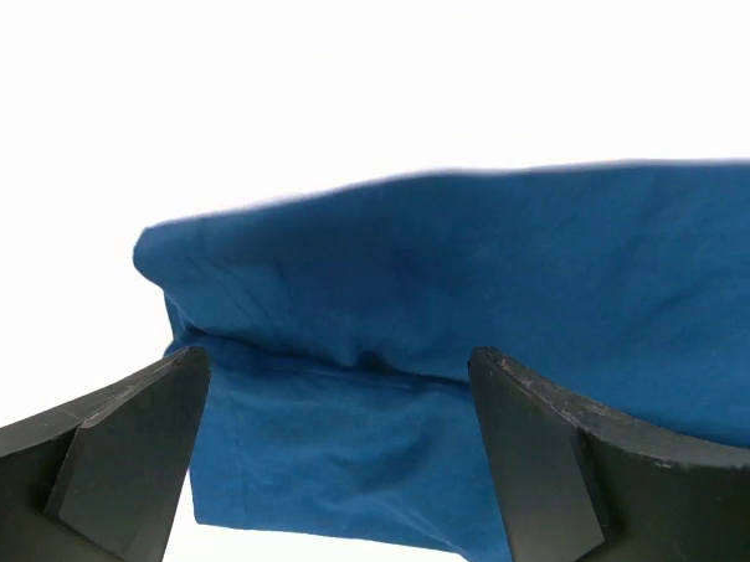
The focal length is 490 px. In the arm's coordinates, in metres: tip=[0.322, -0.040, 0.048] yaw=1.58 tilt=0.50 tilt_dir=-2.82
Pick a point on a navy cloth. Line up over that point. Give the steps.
Navy cloth: pixel (340, 308)
Spot straight below the gripper: (350, 321)
Offset right in the picture ≈ -0.003 m
Offset up in the picture ≈ 0.005 m
Picture right, in the arm's axes = (cos(yaw), sin(yaw)) = (cos(1.58), sin(1.58)) = (-0.009, 1.000)
Picture up, in the arm's axes = (-sin(yaw), cos(yaw)) = (-1.000, -0.009)
Move = offset right × picture right + offset up × picture up = -0.003 × (-0.009, 1.000) + 0.005 × (-1.000, -0.009) = (-0.005, -0.003) m
New position = tip + move = (0.322, -0.040) + (-0.005, -0.003) = (0.317, -0.043) m
Length of the move = √((-0.005)² + (-0.003)²) = 0.006 m
Lined up before moving (within 0.02 m)? 0.006 < 0.02, so yes
